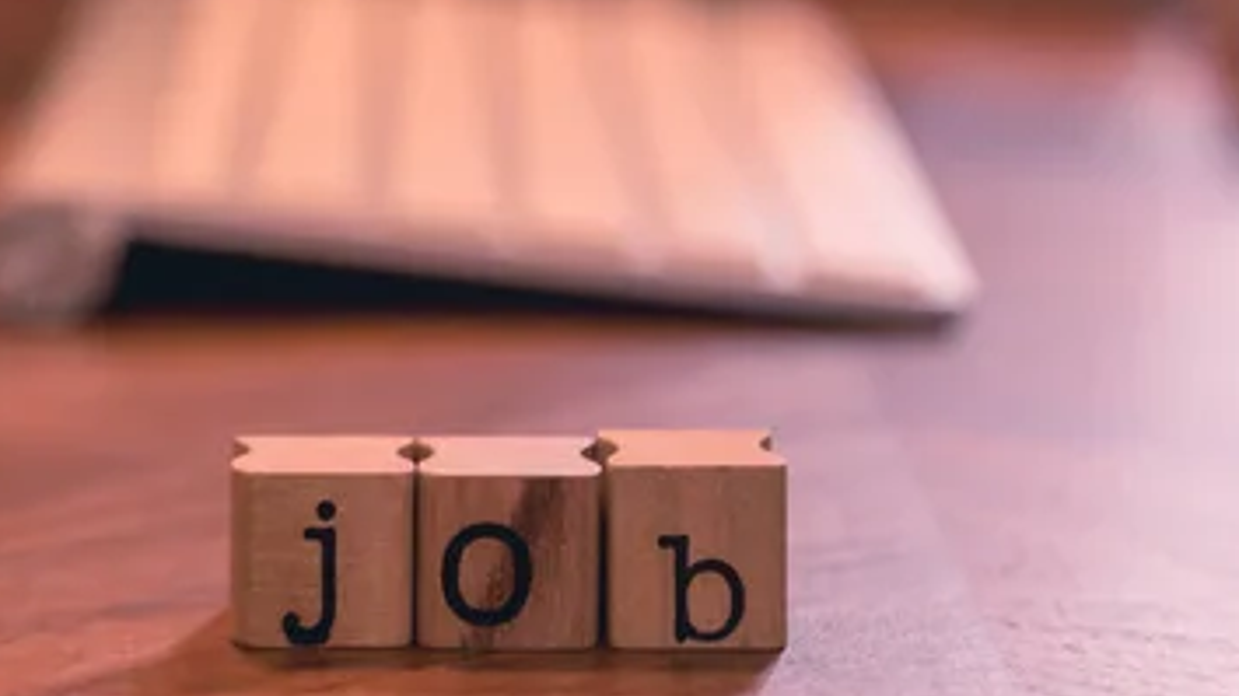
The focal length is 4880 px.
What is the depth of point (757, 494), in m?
0.501
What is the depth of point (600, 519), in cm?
50.1
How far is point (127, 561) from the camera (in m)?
0.528
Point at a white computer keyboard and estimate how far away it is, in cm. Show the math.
Location: (463, 138)
Edges: (36, 103), (918, 173)
Size in the image = sqrt((918 - 36)^2 + (173 - 103)^2) = 885 px
True size: about 12.3 cm
Depth = focal length * true size / size in the image = 4880 * 12.3 / 885 = 67.8 cm
